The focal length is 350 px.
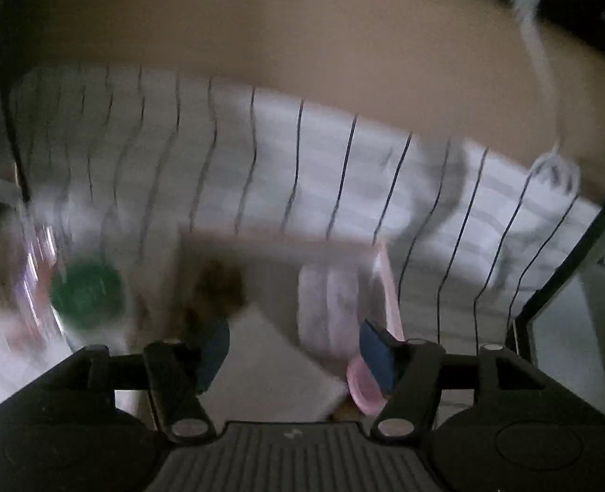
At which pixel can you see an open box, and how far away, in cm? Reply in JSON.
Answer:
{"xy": [278, 245], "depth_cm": 30.9}

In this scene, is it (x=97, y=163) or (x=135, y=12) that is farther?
(x=97, y=163)

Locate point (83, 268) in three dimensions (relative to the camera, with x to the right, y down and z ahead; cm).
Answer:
(-17.5, 1.8, 24.1)

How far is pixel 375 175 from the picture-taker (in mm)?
302

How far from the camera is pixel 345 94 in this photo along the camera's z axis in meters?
0.27

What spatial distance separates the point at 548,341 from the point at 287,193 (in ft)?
1.01

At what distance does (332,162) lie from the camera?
30.2 cm

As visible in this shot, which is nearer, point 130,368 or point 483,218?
point 130,368

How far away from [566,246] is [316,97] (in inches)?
10.95

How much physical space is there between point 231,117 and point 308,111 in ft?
0.23

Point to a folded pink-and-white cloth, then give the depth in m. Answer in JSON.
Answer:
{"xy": [327, 300], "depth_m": 0.306}

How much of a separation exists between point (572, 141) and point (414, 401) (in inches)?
12.49

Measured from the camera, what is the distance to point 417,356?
86mm

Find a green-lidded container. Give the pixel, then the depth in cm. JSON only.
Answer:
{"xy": [85, 294], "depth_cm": 22.7}

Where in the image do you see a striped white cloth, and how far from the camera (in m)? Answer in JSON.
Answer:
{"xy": [240, 160], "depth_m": 0.314}

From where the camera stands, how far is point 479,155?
0.909 ft

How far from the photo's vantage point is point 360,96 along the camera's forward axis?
27.0 cm

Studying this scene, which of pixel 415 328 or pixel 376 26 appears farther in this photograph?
pixel 415 328

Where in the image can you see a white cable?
(535, 43)

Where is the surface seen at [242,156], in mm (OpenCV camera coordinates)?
(-55, -82, 312)

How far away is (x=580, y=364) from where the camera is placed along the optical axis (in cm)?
22.9

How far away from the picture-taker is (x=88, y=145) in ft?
1.09
